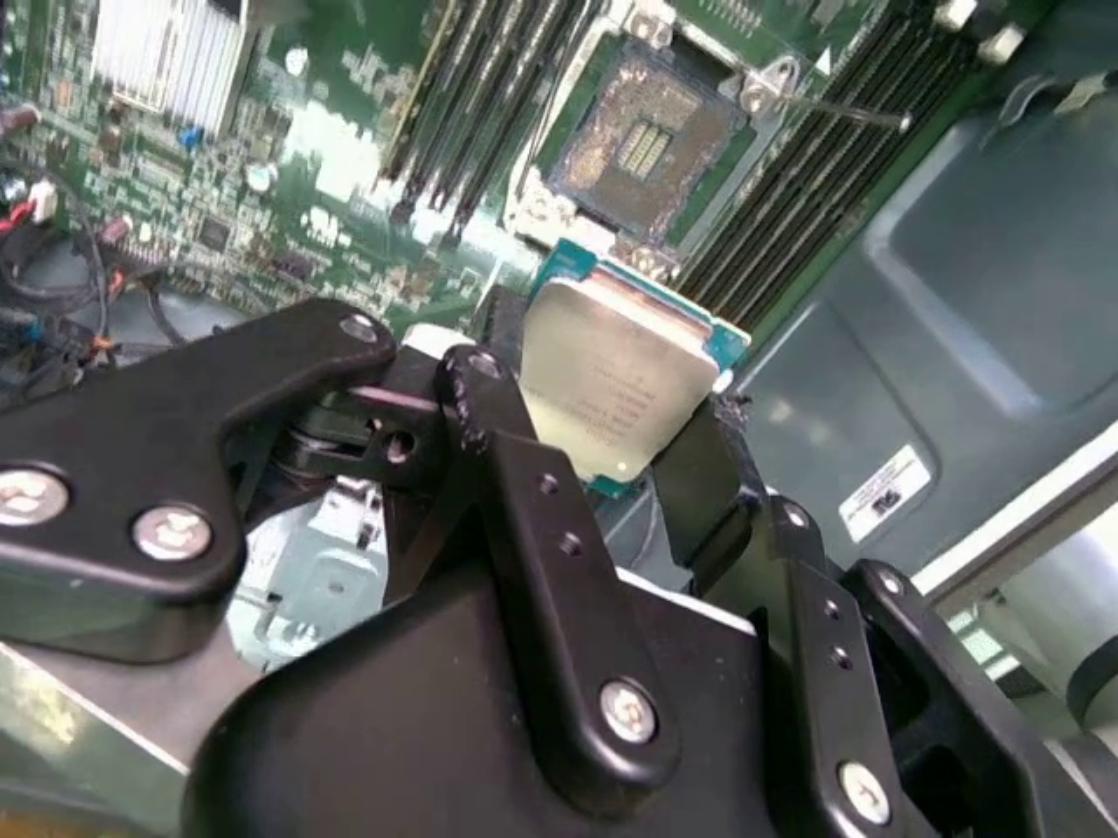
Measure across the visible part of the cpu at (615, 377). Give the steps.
Actual size ≈ 4.2 cm
Edge pixels: (522, 324), (689, 419)
Size in pixels = sqrt((689 - 522)^2 + (419 - 324)^2) = 192 px
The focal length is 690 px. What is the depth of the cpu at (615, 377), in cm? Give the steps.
Distance from the camera = focal length * actual size / size in pixels = 690 * 4.2 / 192 = 15.1 cm
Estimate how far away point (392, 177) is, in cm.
26.1
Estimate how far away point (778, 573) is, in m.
0.10
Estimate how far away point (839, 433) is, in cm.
23.3
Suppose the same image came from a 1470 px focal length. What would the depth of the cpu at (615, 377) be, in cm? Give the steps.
Distance from the camera = focal length * actual size / size in pixels = 1470 * 4.2 / 192 = 32.2 cm
